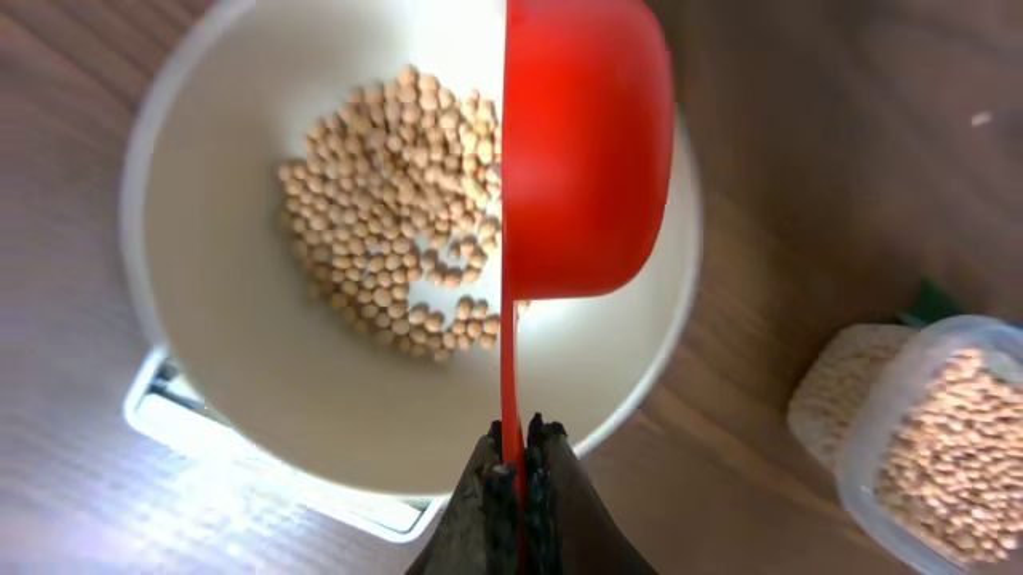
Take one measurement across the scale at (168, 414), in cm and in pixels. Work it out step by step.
True span ≈ 15.2 cm
Opposite edges: (134, 382), (421, 534)
Span in pixels = √((421 - 134)² + (534 - 382)²) = 325 px
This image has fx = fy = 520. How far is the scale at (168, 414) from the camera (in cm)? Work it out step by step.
Distance = focal length · true span / span in pixels = 520 · 15.2 / 325 = 24.3 cm
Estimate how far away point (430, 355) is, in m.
0.22
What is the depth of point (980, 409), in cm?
27.9
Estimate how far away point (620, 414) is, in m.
0.17
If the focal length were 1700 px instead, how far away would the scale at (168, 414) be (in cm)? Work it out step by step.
Distance = focal length · true span / span in pixels = 1700 · 15.2 / 325 = 79.5 cm
